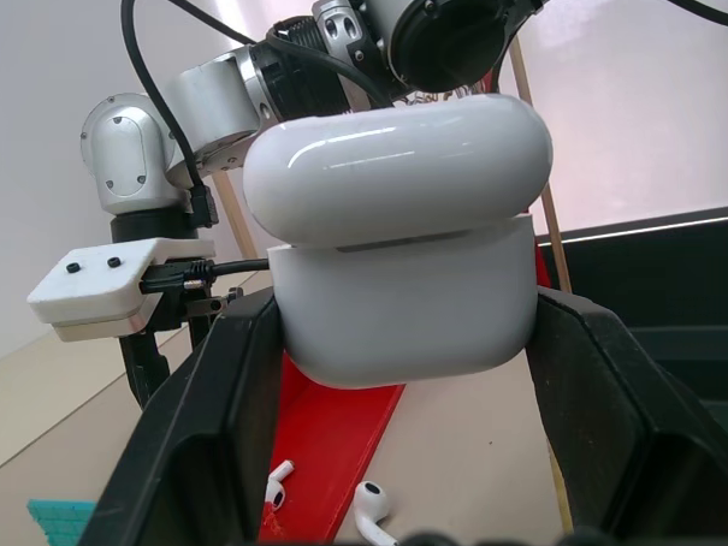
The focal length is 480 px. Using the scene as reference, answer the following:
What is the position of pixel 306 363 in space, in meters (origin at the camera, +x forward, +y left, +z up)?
(0.089, 0.011, -0.017)

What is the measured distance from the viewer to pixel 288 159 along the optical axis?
71 mm

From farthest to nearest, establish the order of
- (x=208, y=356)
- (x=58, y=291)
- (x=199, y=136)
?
1. (x=199, y=136)
2. (x=58, y=291)
3. (x=208, y=356)

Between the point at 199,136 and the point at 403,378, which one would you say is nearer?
the point at 403,378

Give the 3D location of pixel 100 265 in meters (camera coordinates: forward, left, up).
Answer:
(0.208, 0.118, 0.003)

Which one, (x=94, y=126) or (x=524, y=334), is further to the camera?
(x=94, y=126)

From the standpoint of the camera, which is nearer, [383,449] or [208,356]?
[208,356]

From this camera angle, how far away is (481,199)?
2.87 inches

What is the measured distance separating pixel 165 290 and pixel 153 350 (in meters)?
0.05

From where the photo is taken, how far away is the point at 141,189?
250mm

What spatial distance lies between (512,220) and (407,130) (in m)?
0.03

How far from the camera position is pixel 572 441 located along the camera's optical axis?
0.07m

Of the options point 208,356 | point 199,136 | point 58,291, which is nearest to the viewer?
point 208,356

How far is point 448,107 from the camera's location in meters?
0.07

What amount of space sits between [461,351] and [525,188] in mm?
31

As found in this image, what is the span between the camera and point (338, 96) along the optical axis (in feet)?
0.85

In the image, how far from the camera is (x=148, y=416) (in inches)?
2.41

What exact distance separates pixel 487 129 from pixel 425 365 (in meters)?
0.04

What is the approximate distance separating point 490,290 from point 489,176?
0.02m

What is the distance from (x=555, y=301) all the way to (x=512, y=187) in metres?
0.02

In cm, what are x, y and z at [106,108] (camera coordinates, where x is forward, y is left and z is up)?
(25.8, 14.3, 9.2)

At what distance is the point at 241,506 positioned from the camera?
0.07 metres

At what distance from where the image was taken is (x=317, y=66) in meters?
0.25
